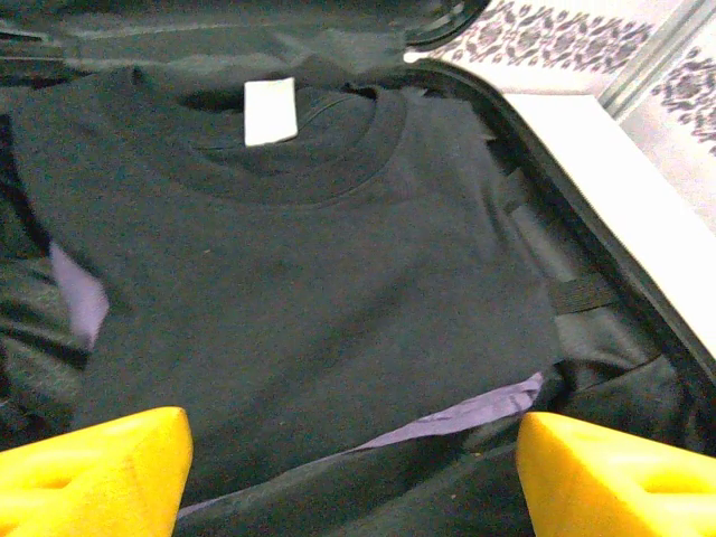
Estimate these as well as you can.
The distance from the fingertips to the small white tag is 222 millimetres.
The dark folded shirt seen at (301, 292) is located 127 millimetres from the end effector's fingertips.
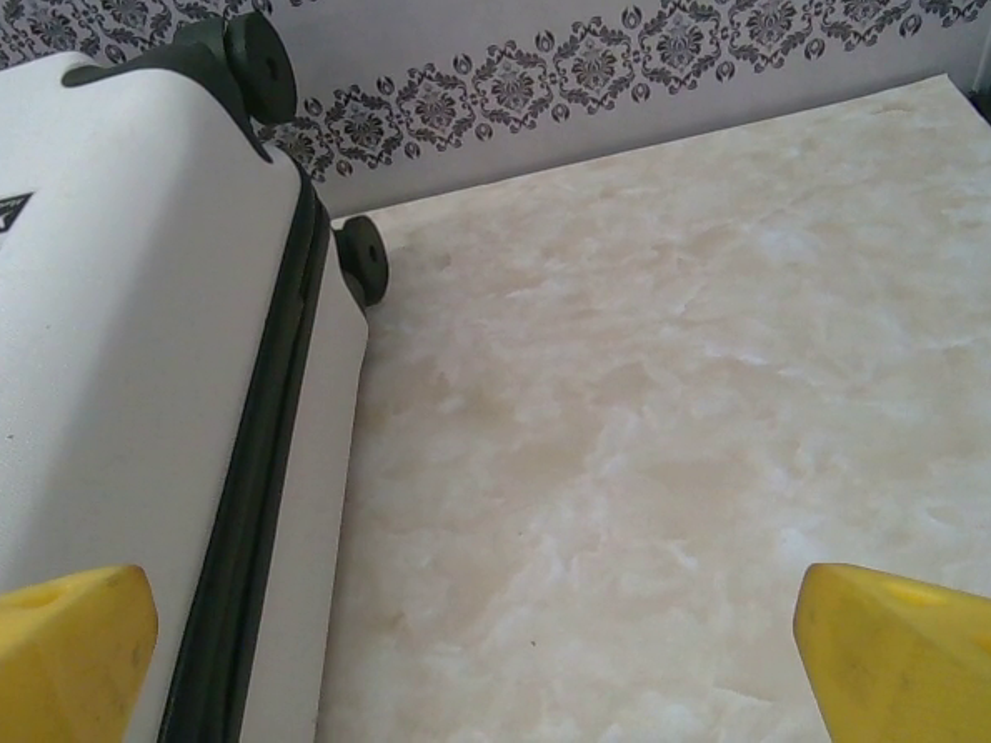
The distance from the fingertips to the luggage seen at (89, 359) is 164 millimetres.
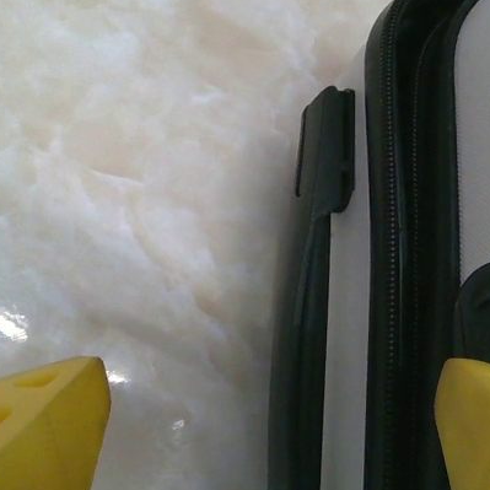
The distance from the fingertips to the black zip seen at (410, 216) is 75 millimetres.
